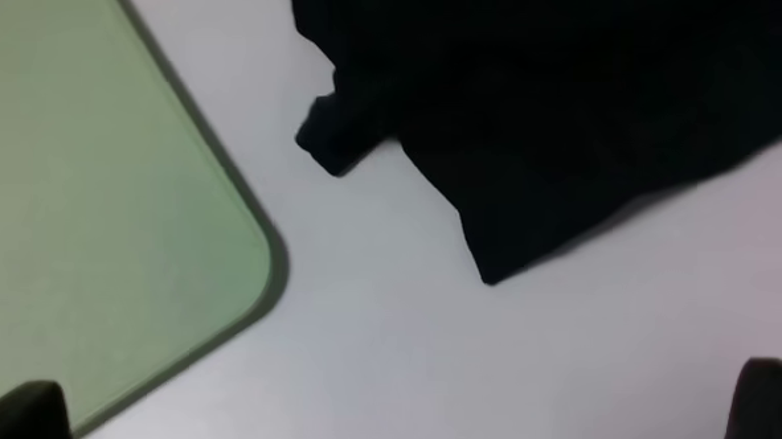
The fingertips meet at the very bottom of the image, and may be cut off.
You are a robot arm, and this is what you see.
lateral correction for the black cloth seen at (560, 81): right
jaw tips to the black cloth seen at (560, 81) forward along the gripper's pointing direction (cm): 30.3
